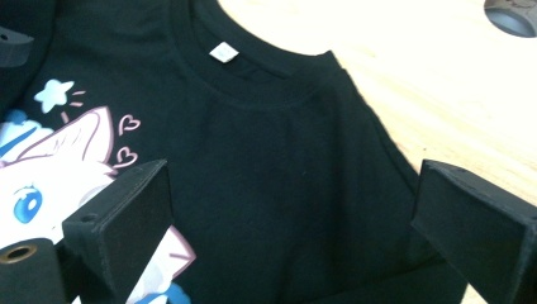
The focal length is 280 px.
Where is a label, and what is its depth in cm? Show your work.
Location: (224, 52)
Endpoints: (216, 60), (231, 46)
Apparent size = √((231 − 216)² + (60 − 46)²) = 21 px
Physical size ≈ 1.6 cm
Distance = focal length × physical size ÷ apparent size = 280 × 1.6 ÷ 21 = 21.3 cm
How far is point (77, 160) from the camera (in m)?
0.18
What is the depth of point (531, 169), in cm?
16.5
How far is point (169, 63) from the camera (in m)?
0.20
